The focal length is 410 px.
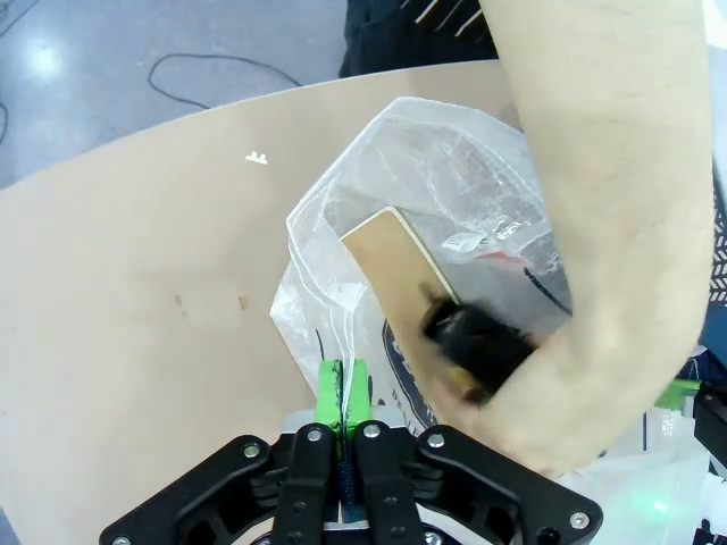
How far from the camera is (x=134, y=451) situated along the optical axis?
327 millimetres

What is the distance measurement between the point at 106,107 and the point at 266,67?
584mm

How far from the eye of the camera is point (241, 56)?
125.0 cm

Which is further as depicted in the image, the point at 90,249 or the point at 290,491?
the point at 90,249

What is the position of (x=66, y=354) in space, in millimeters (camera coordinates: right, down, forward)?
(-285, 73, 319)

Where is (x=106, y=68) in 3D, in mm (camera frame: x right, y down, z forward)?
(-930, -759, 1149)

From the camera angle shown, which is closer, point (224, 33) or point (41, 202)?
point (41, 202)

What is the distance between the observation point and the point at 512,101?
440mm

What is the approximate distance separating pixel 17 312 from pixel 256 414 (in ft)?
0.882

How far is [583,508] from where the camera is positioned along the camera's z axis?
2.87 inches

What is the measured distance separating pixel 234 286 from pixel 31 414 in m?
0.263

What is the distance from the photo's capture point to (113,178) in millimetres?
340

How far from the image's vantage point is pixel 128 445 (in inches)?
12.84

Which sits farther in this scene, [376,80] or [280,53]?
[280,53]

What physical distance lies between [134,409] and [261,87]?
1.204 m

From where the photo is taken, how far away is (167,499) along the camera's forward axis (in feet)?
0.259

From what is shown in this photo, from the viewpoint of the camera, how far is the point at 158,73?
1188 mm

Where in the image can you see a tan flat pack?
(399,266)
